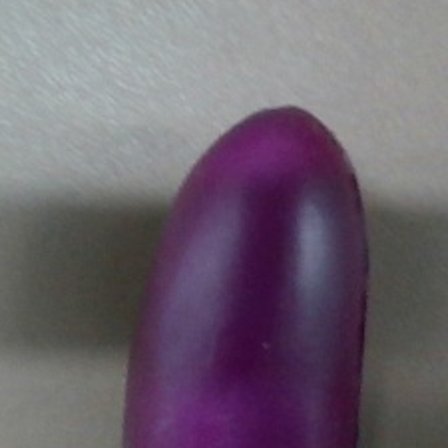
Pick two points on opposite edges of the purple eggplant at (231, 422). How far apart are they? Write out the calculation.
Real span ≈ 3.7 cm
Endpoints: (127, 417), (357, 430)
Span in pixels = √((357 − 127)² + (430 − 417)²) = 230 px
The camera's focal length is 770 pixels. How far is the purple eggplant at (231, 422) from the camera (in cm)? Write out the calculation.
Depth = focal length × real span ÷ span in pixels = 770 × 3.7 ÷ 230 = 12.4 cm
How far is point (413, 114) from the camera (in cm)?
15.3
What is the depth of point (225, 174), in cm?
11.4
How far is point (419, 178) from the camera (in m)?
0.155
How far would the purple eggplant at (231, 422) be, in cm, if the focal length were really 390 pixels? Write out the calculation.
Depth = focal length × real span ÷ span in pixels = 390 × 3.7 ÷ 230 = 6.3 cm
